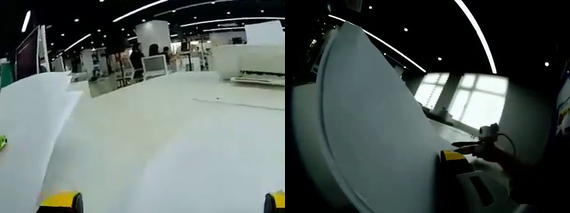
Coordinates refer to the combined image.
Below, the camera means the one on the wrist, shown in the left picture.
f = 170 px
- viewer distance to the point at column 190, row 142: 22.4 cm.
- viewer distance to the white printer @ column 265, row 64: 49.3 cm.
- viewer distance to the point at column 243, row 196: 11.1 cm.
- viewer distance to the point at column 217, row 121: 27.2 cm.
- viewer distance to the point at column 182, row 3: 453.5 cm.
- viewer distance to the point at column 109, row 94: 70.7 cm.
